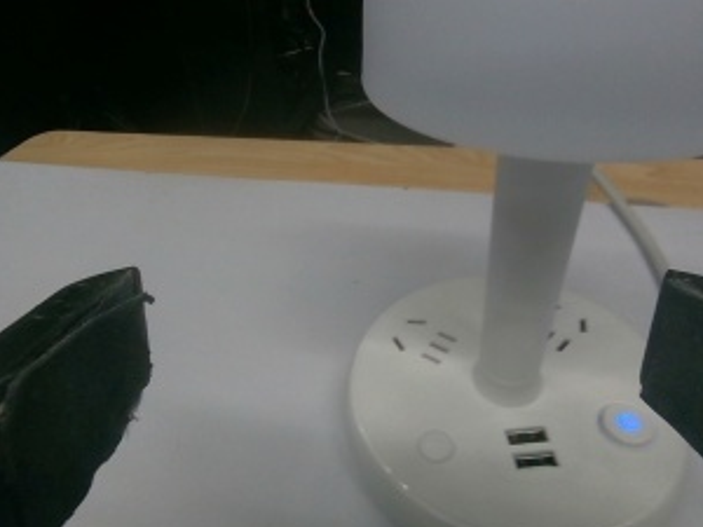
Question: which is deeper the spot at 190,36 or the spot at 376,382
Answer in a sentence.
Answer: The spot at 190,36 lies farther out.

Question: Find a blue button and give the pixel.
Answer: 622,425

